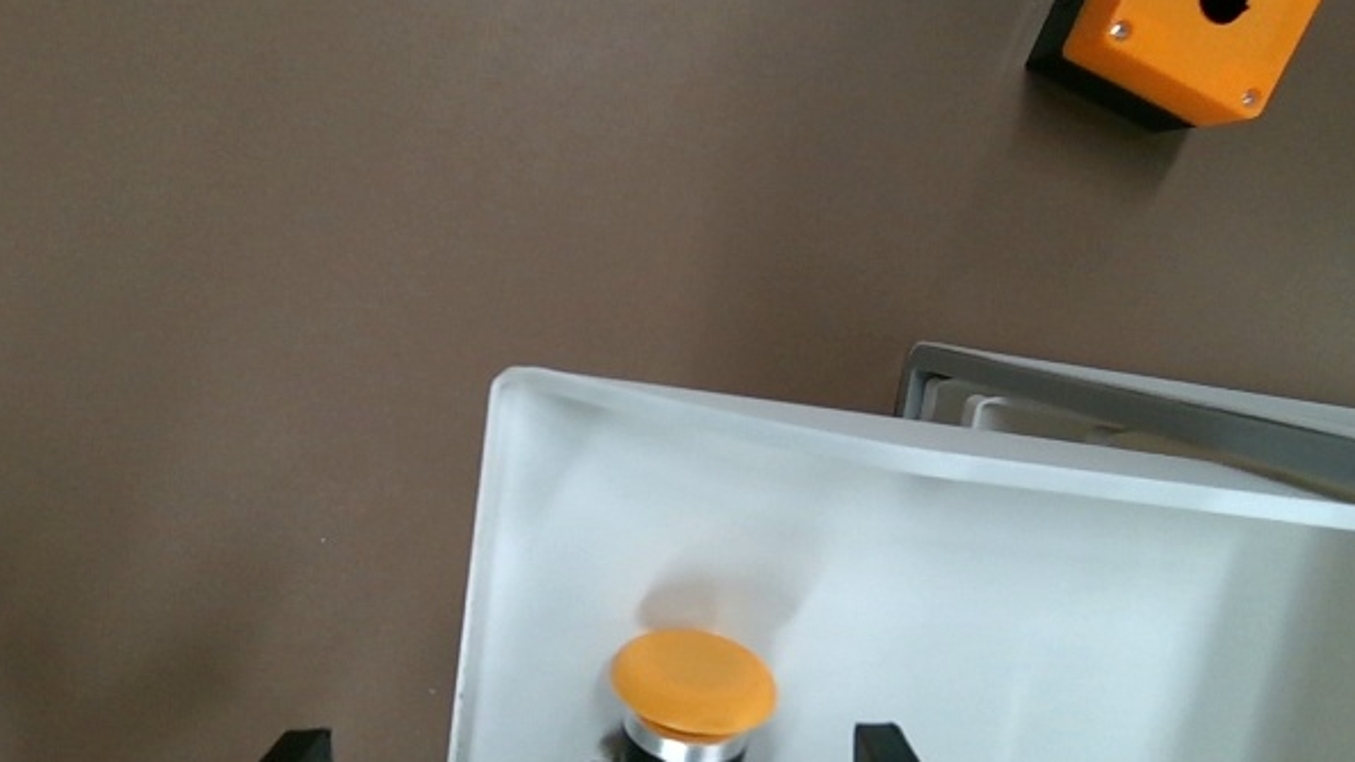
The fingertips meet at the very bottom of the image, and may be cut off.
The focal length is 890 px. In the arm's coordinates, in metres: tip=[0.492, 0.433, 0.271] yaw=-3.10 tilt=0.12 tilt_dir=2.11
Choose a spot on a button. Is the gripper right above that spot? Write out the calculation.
Button: pixel (690, 719)
Spot straight below the gripper: (594, 626)
Error right in the picture: about 0.020 m
Error up in the picture: about -0.013 m
Picture right, in the arm's axes = (cos(yaw), sin(yaw)) = (cos(-3.10), sin(-3.10)) = (-0.999, -0.042)
Picture up, in the arm's axes = (-sin(yaw), cos(yaw)) = (0.042, -0.999)
Move = error right * picture right + error up * picture up = 0.020 * (-0.999, -0.042) + (-0.013) * (0.042, -0.999) = (-0.021, 0.012) m
Target = tip + move = (0.492, 0.433) + (-0.021, 0.012) = (0.471, 0.445) m
Distance to move = sqrt((-0.021)^2 + 0.012^2) = 0.024 m
Lined up (within 0.02 m)? 0.024 >= 0.02, so no
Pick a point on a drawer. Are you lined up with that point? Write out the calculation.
Drawer: pixel (945, 623)
Spot straight below the gripper: (594, 626)
Error right in the picture: about 0.088 m
Error up in the picture: about -0.005 m
Picture right, in the arm's axes = (cos(yaw), sin(yaw)) = (cos(-3.10), sin(-3.10)) = (-0.999, -0.042)
Picture up, in the arm's axes = (-sin(yaw), cos(yaw)) = (0.042, -0.999)
Move = error right * picture right + error up * picture up = 0.088 * (-0.999, -0.042) + (-0.005) * (0.042, -0.999) = (-0.088, 0.001) m
Target = tip + move = (0.492, 0.433) + (-0.088, 0.001) = (0.404, 0.434) m
Distance to move = sqrt((-0.088)^2 + 0.001^2) = 0.088 m
Lined up (within 0.02 m)? 0.088 >= 0.02, so no
